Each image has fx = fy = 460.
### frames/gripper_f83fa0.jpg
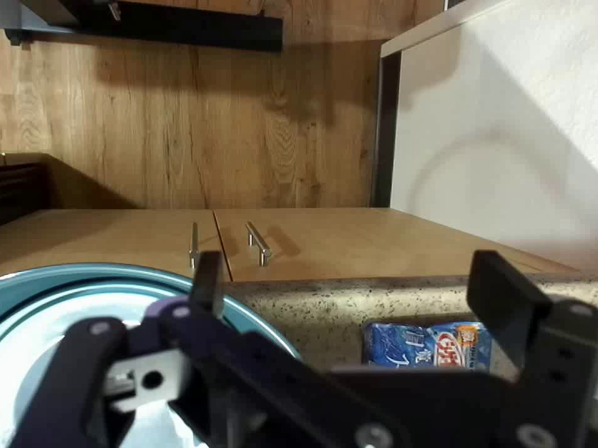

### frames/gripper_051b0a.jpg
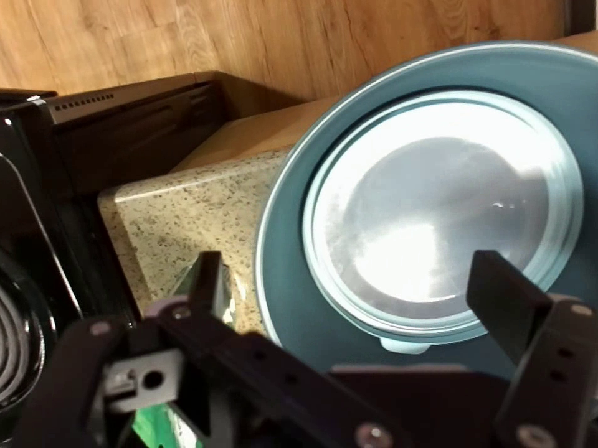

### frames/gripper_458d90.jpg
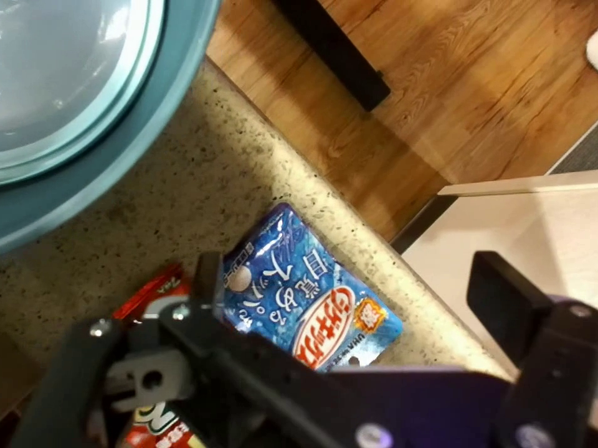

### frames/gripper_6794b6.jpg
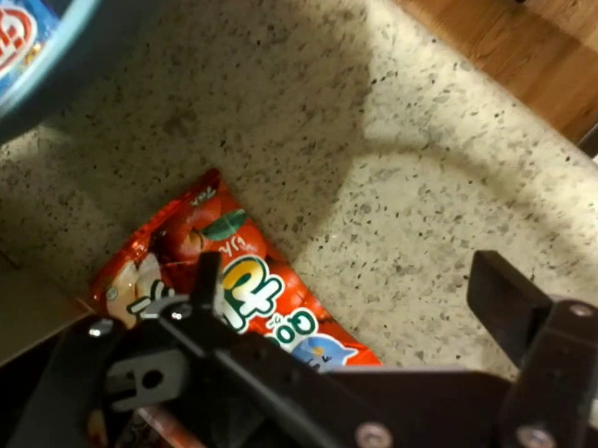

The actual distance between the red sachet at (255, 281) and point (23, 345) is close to 10.9 centimeters.
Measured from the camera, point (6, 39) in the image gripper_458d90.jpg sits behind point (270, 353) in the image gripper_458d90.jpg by 17.2 centimeters.
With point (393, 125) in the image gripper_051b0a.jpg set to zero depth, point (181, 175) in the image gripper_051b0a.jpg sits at 7.3 centimeters.
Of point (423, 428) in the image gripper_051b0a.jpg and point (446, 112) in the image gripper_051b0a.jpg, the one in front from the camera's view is point (423, 428) in the image gripper_051b0a.jpg.
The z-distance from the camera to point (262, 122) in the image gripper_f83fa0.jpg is 122.4 centimeters.
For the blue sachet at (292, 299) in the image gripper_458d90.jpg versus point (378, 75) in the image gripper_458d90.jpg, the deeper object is point (378, 75) in the image gripper_458d90.jpg.
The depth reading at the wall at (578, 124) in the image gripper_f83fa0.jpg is 65.0 centimeters.
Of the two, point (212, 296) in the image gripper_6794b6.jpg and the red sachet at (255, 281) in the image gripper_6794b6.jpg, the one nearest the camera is point (212, 296) in the image gripper_6794b6.jpg.
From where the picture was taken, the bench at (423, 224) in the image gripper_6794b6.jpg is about 23.4 centimeters away.
